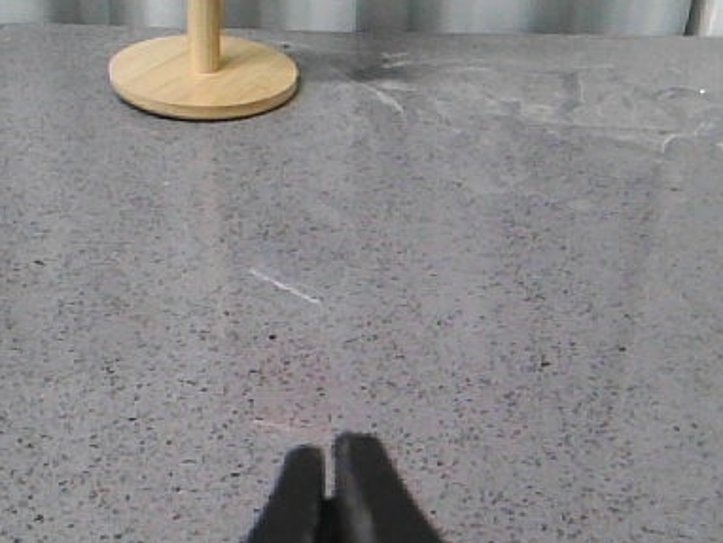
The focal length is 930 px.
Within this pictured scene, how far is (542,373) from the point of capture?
1.251ft

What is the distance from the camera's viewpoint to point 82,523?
0.30 m

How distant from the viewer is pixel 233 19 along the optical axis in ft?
2.45

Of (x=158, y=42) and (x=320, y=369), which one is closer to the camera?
(x=320, y=369)

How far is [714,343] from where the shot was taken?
40.5cm

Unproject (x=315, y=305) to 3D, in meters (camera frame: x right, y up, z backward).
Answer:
(-0.021, -0.015, -0.415)

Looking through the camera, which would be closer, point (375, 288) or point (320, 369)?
point (320, 369)

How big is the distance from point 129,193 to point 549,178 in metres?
0.23

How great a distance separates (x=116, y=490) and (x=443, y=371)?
13.7cm

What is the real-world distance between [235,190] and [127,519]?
0.24m

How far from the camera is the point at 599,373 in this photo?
0.38m

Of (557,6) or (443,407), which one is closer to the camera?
(443,407)

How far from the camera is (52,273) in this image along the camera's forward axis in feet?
1.40

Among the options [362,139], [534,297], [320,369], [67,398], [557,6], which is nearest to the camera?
[67,398]

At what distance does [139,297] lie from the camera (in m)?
0.41

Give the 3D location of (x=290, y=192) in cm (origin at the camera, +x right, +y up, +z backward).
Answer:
(-3.9, 4.3, -50.5)

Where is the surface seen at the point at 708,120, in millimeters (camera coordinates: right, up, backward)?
(225, 98, -616)

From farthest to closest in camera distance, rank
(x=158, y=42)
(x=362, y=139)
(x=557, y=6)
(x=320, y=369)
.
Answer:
1. (x=557, y=6)
2. (x=158, y=42)
3. (x=362, y=139)
4. (x=320, y=369)

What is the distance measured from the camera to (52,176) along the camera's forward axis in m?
0.51

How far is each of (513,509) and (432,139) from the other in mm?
304

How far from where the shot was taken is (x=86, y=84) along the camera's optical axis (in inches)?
24.58

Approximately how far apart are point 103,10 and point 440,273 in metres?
0.44

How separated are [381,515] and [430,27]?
2.361 ft
